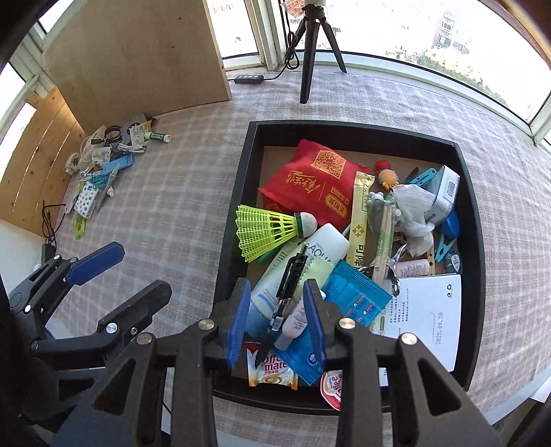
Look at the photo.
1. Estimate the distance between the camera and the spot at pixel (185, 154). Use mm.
332
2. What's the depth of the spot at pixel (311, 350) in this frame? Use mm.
185
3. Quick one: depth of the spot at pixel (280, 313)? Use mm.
189
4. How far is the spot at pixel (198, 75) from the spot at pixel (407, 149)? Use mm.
388
